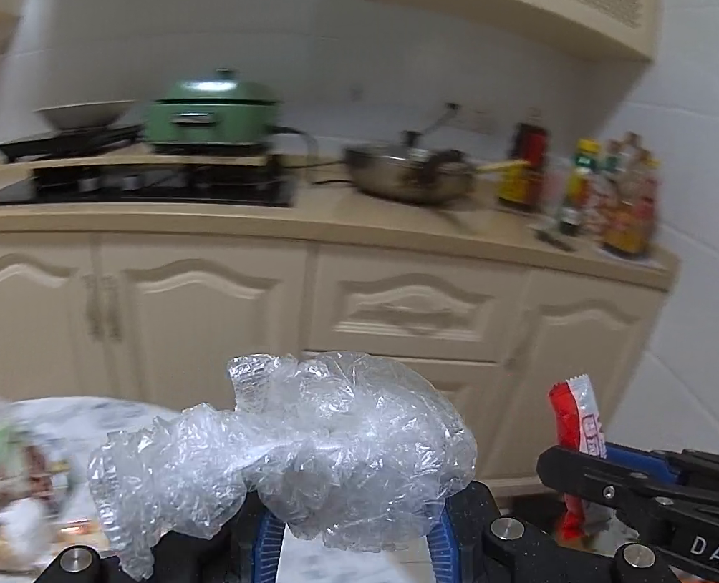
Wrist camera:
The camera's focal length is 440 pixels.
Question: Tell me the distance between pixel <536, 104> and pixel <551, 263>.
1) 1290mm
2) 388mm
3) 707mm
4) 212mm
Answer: 3)

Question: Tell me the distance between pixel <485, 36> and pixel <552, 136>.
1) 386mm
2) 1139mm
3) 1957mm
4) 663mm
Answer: 1)

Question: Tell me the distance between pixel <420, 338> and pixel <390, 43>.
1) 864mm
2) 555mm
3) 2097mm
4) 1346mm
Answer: 1)

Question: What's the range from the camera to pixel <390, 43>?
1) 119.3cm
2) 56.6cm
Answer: 1)

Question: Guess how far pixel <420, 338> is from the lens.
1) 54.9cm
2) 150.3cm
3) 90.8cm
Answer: 3)

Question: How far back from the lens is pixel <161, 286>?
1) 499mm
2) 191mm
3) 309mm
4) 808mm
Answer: 4)

